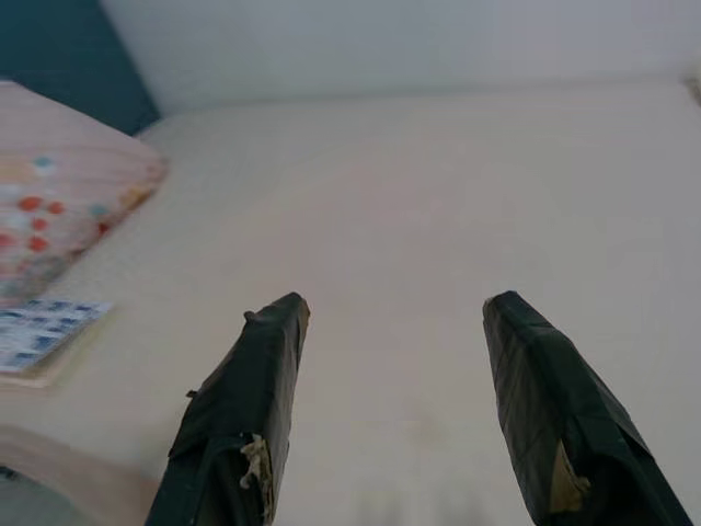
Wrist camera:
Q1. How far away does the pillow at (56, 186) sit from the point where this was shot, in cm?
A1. 77.3 cm.

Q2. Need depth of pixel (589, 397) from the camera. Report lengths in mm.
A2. 67 mm.

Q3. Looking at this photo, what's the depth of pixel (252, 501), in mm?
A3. 66 mm.

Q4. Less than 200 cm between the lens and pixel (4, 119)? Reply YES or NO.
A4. YES.

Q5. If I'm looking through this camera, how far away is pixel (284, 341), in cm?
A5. 8.0 cm.

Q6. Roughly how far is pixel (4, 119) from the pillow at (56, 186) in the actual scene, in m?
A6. 0.174 m.

